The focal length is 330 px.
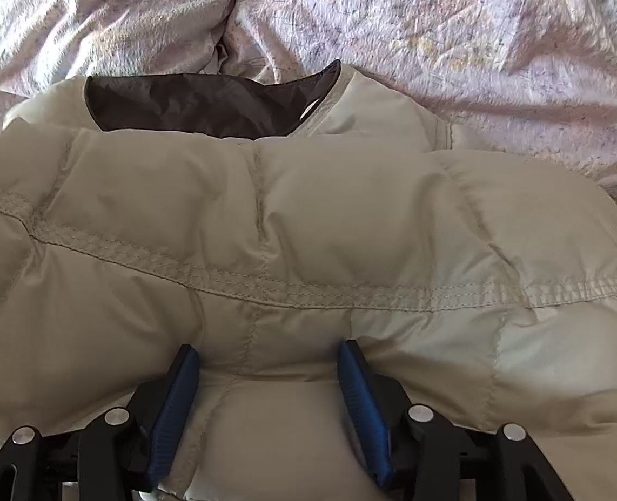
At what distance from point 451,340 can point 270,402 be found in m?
0.065

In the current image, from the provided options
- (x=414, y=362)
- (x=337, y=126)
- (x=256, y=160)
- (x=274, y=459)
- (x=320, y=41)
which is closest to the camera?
(x=274, y=459)

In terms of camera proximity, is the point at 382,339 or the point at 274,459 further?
the point at 382,339

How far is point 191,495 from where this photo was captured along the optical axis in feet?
0.240

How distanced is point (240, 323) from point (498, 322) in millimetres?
90

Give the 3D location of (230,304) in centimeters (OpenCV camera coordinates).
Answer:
(-2.6, 1.8, 11.0)

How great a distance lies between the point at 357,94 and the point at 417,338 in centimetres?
15.9

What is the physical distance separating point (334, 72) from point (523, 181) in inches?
6.00

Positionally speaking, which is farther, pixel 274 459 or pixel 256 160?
pixel 256 160

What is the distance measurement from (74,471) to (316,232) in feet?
0.346

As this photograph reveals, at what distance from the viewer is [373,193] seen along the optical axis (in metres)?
0.123

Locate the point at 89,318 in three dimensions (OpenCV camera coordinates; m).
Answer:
(-0.068, 0.021, 0.086)

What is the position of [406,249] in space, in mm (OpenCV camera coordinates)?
(35, -1, 115)

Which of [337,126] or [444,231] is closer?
[444,231]

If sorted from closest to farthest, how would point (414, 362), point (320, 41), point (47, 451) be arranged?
point (47, 451) → point (414, 362) → point (320, 41)

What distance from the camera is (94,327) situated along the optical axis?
0.087 m

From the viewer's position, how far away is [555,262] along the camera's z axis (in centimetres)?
10.1

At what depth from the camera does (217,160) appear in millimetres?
129

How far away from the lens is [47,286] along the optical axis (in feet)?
0.266

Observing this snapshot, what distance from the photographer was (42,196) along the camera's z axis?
89mm

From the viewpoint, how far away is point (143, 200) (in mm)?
108

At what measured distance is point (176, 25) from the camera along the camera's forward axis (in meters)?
0.199

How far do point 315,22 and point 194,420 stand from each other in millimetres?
269
